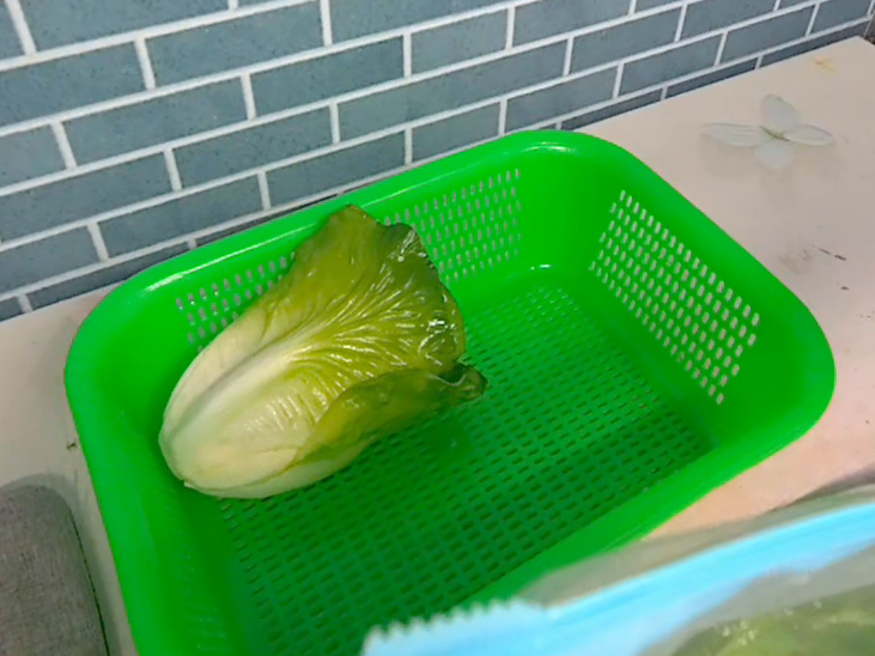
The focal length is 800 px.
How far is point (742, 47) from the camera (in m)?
0.805
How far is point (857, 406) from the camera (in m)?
0.535
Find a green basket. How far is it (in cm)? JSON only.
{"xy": [650, 352], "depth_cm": 52.7}
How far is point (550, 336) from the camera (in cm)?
55.9
